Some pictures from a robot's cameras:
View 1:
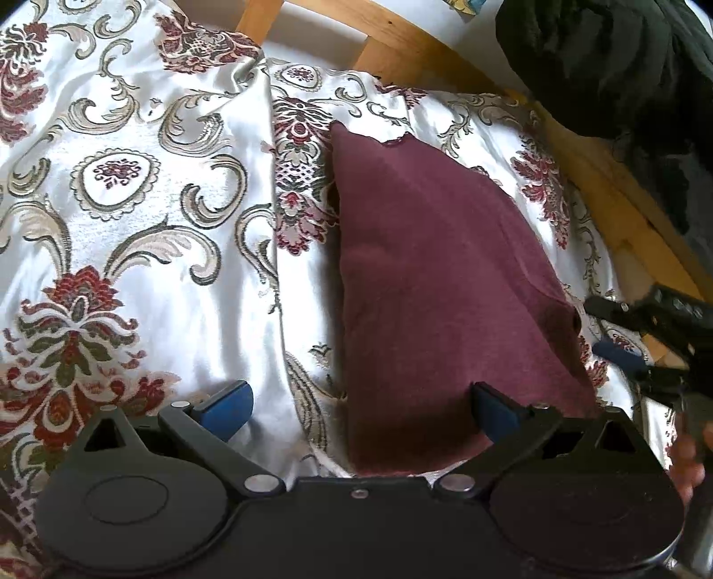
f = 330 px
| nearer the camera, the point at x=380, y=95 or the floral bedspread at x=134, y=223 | The floral bedspread at x=134, y=223. |
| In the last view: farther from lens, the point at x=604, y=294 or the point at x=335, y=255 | The point at x=604, y=294. |
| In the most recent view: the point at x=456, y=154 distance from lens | 374 millimetres. |
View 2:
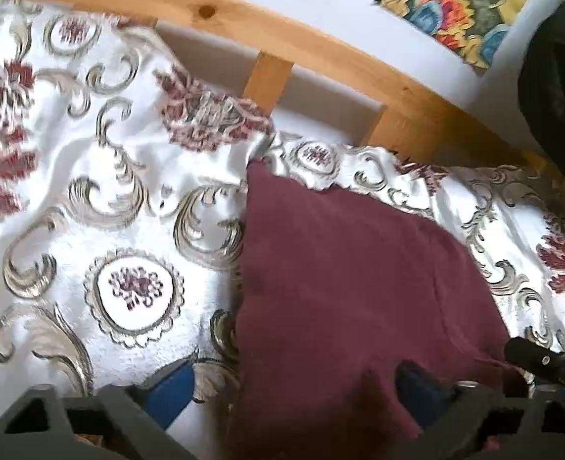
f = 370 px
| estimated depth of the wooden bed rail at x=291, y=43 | 430 millimetres. |
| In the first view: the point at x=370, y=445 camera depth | 151 millimetres. |
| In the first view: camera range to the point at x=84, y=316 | 120 millimetres. |
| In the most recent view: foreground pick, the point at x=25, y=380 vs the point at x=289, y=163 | The point at x=25, y=380. |
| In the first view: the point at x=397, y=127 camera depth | 342 millimetres. |
